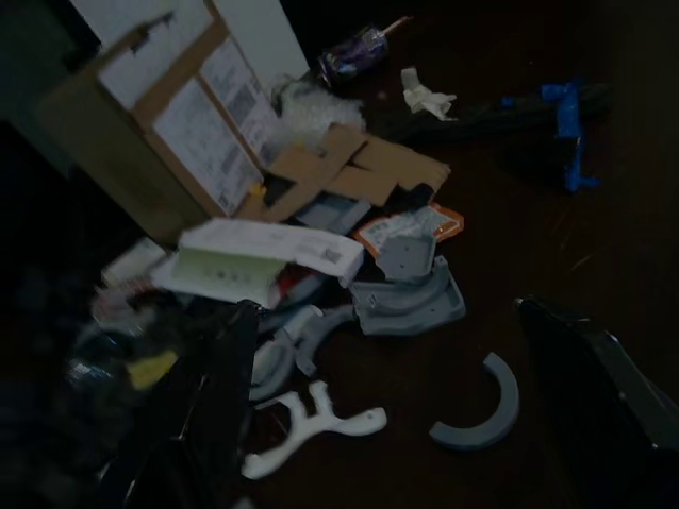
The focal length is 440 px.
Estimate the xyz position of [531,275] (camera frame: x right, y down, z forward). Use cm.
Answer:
(14.3, 1.6, 31.8)

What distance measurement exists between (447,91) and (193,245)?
37.1 centimetres

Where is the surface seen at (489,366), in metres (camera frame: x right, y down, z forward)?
(0.096, 0.072, 0.276)

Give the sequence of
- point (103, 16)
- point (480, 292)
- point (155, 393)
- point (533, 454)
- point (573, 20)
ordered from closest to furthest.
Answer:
point (155, 393), point (533, 454), point (480, 292), point (573, 20), point (103, 16)

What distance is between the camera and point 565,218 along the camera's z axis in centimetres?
33.9

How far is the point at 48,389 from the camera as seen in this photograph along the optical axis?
0.354m

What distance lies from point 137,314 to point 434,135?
38.0 cm

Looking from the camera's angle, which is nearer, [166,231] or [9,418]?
[9,418]

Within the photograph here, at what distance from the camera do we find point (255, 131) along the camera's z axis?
574 mm

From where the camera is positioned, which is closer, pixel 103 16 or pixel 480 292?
pixel 480 292

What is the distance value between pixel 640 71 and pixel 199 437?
522mm

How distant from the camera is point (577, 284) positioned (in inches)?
11.72

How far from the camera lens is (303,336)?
349 mm

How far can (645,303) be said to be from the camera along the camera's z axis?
0.885ft

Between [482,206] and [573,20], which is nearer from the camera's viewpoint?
[482,206]

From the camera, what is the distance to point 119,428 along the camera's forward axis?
1.012ft

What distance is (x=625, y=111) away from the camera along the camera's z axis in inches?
15.50

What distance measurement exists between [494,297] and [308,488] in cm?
18.5

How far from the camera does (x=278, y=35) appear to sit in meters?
0.878

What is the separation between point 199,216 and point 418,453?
347mm

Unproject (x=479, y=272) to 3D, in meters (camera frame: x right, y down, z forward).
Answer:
(0.111, 0.014, 0.340)

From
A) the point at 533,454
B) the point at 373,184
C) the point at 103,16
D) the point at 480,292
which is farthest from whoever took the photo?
the point at 103,16

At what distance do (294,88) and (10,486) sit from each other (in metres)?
0.546
